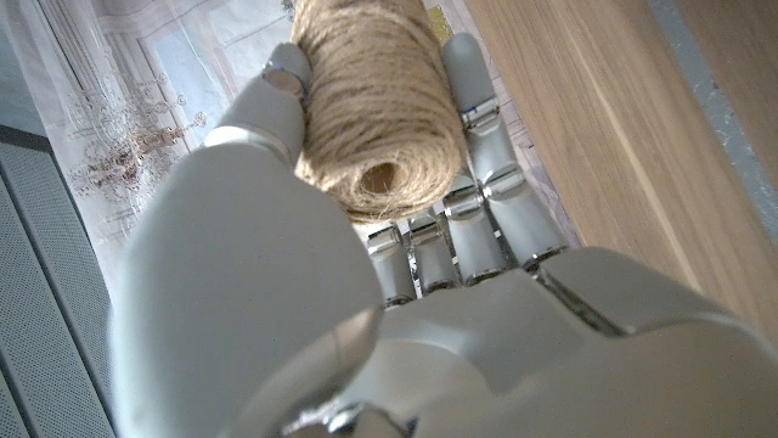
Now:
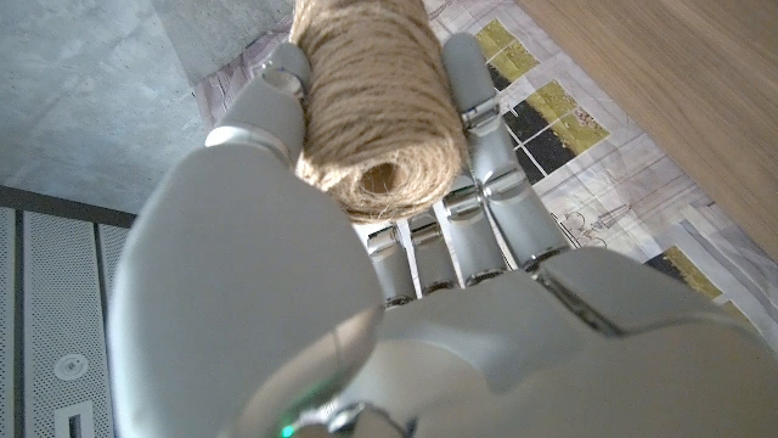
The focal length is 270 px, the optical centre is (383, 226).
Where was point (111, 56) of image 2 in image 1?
out of view
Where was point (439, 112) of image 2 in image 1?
moved
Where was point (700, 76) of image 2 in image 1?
[536, 24]
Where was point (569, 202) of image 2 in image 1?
hidden
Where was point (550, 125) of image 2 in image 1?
hidden
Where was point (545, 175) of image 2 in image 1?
hidden
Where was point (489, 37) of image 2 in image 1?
out of view
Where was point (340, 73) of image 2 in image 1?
moved
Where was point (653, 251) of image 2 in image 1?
hidden
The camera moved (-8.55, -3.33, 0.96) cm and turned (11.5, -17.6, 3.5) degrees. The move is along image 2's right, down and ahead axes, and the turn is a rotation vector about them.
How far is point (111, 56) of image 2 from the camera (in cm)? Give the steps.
Same point in image 1: out of view, so can't triangulate
Depth ≈ 77.8 cm
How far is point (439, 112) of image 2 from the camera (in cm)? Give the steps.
Same point in image 1: it moved, so can't triangulate
Depth ≈ 9.1 cm
